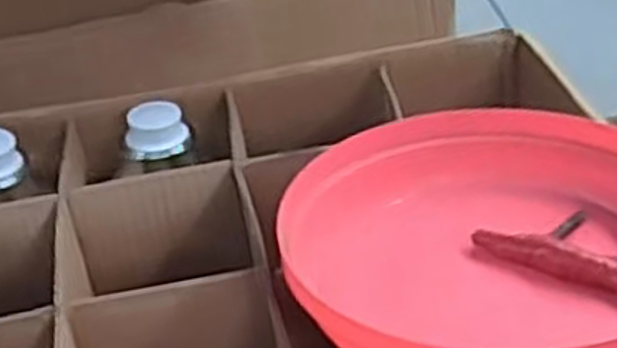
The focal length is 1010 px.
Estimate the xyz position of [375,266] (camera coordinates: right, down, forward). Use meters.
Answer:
(0.037, 0.052, 0.560)

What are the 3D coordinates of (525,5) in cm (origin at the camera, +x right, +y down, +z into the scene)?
(41.7, -32.4, 192.9)

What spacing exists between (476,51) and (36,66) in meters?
0.382

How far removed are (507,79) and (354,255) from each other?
0.919ft

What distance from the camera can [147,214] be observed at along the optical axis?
68.3 centimetres

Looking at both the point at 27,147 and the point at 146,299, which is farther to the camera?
the point at 27,147

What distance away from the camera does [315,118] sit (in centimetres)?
77.5

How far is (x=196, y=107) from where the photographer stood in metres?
0.754

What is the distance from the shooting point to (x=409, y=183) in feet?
1.947

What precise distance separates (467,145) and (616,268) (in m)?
0.127

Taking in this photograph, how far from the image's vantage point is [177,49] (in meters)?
0.892

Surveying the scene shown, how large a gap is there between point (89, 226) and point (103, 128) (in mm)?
117

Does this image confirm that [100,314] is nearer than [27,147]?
Yes

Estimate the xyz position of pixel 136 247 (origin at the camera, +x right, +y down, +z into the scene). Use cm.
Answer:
(-11.7, 5.0, 68.6)

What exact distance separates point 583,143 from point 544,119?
0.096 feet

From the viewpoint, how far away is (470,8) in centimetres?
186.4

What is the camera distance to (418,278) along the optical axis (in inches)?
21.83

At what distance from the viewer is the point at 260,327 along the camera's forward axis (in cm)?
58.9

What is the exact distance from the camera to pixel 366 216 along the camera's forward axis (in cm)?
57.8

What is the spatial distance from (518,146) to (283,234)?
172 millimetres
